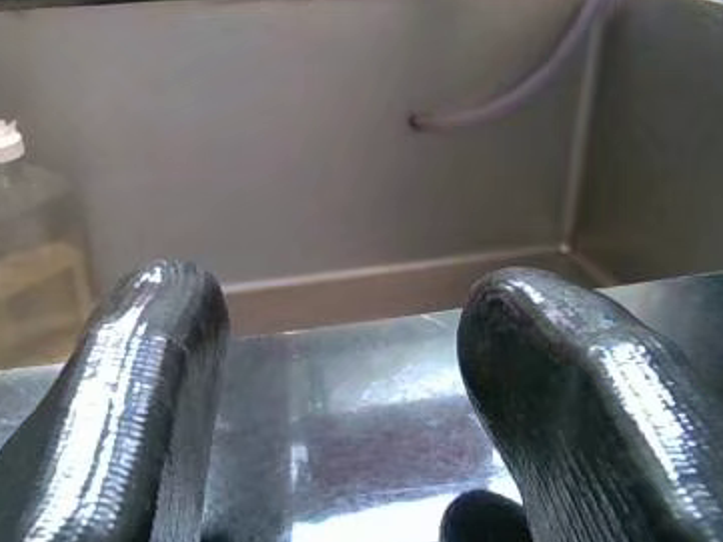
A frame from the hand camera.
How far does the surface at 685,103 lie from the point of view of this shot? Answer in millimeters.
Looks like 510 millimetres.
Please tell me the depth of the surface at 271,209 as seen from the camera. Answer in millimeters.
I'd estimate 583 millimetres.
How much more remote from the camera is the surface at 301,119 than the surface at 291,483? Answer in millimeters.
449 millimetres farther.
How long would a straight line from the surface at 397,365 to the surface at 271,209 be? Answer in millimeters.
Best guess: 459 millimetres.
